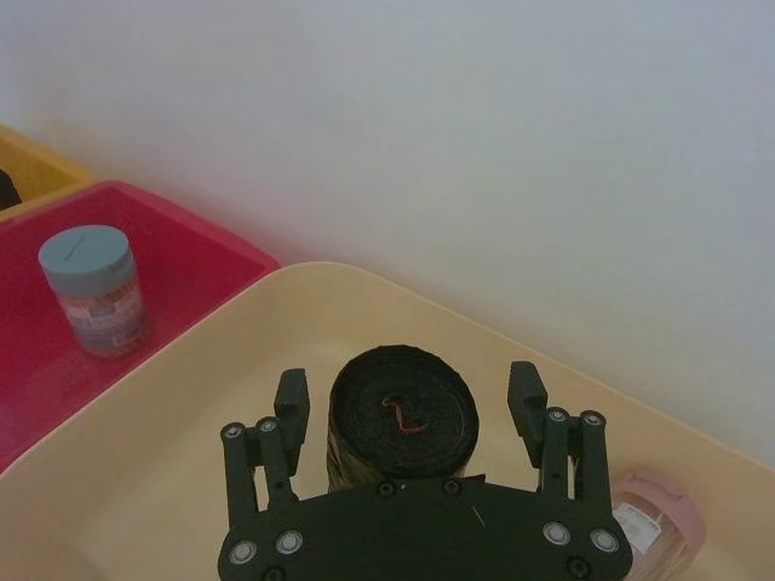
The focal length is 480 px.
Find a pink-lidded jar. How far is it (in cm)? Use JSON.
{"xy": [662, 523], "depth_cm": 25.7}
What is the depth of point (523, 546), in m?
0.099
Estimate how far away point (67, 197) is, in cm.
34.9
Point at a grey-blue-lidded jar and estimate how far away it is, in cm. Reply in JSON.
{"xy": [87, 260], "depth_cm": 28.3}
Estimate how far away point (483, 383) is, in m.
0.293
